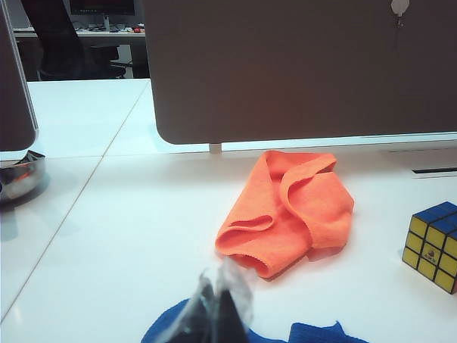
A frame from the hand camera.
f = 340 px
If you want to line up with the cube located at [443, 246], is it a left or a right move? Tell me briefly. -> Right, I think.
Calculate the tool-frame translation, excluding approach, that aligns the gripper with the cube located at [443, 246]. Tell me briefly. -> The gripper should go 19.1 cm right and 14.7 cm down.
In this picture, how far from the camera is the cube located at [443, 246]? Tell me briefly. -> About 32.5 cm.
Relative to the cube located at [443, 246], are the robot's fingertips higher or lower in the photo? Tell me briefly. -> In the photo, the robot's fingertips appear lower than the cube located at [443, 246].
